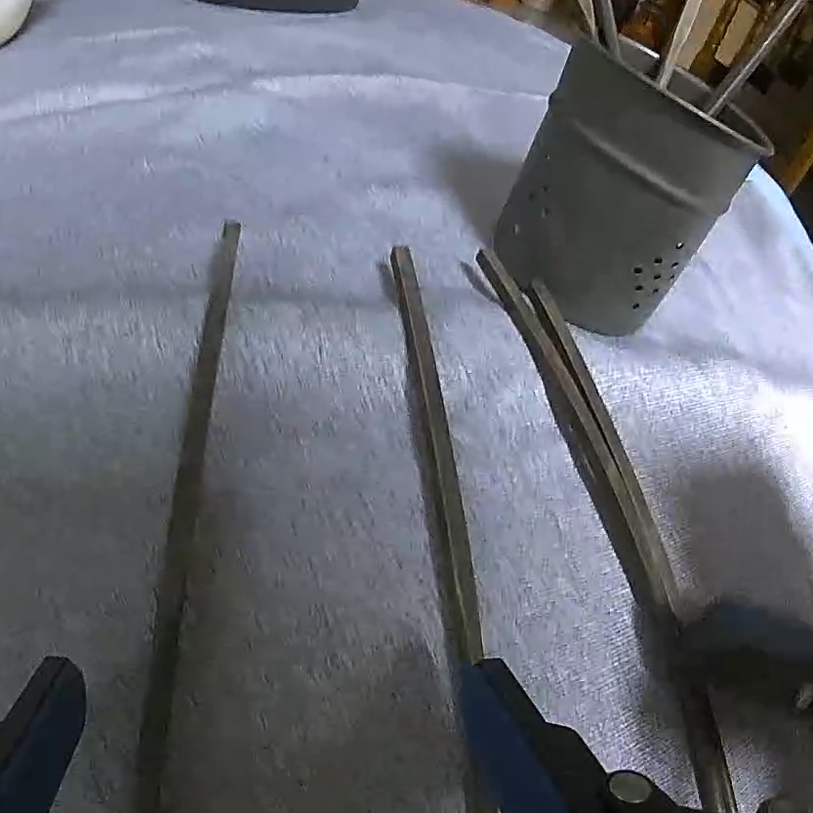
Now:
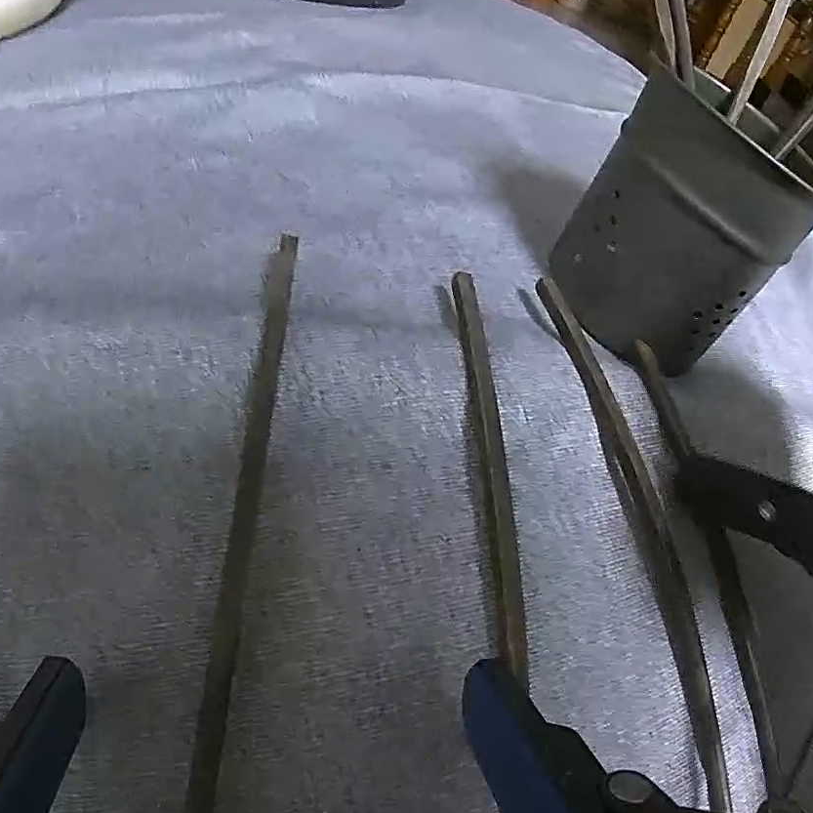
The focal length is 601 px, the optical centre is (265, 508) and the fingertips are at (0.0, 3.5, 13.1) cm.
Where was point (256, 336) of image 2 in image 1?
[200, 315]
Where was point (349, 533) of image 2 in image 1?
[294, 494]
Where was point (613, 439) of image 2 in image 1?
[560, 396]
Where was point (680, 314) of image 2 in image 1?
[621, 272]
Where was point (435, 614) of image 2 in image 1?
[383, 566]
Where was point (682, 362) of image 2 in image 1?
[630, 322]
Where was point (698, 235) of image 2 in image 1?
[631, 193]
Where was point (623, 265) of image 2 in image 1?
[559, 230]
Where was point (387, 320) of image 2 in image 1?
[329, 295]
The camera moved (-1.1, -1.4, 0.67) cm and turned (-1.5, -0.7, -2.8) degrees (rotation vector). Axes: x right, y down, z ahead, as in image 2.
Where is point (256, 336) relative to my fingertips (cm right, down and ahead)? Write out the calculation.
In image 1: (200, 315)
Lens distortion: too large to triangulate
Depth by eye ≈ 16.9 cm
Right of the camera ≈ -0.3 cm
Down from the camera ≈ -5.0 cm
From the fingertips = (right, down, depth) − fingertips = (-0.3, -5.0, 16.9) − (0.0, 3.5, 13.1) = (-0.3, -8.5, 3.8) cm
If I closed now, would that point be between the fingertips? no
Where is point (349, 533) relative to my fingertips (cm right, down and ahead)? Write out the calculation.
In image 1: (294, 494)
Lens distortion: small
Corrected for the turn = (294, 494) rotated by (1.5, 0.7, 2.8) degrees = (302, 480)
Parallax in y = 480 − 533 = -53 px
Pixels from centre = 480 − 508 = -28 px
Depth = (focal length × move down − pixels from centre × move ahead) / parallax = (601 × (-1.4) − (-28) × 0.67) / (-53) = (-841.4 − (-18.76)) / (-53) = -822.64 / (-53) = 15.5 cm
Right of the camera = (x − centre x) × depth / focal length = (349 − 265) × 15.5 / 601 = 2.2 cm
Down from the camera = (y − centre y) × depth / focal length = (533 − 508) × 15.5 / 601 = 0.6 cm
From the fingertips = (right, down, depth) − fingertips = (2.2, 0.6, 15.5) − (0.0, 3.5, 13.1) = (2.2, -2.9, 2.4) cm
If I closed now, would that point be between the fingertips? no
